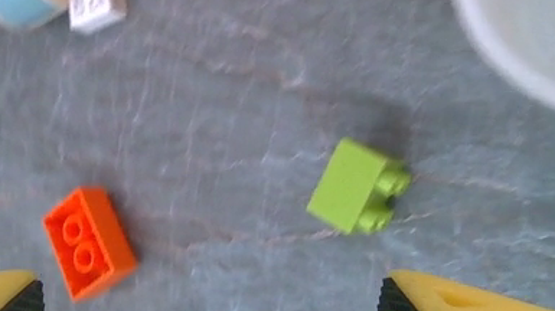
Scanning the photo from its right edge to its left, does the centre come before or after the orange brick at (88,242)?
before
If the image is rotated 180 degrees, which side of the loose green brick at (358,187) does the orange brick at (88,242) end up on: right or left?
right
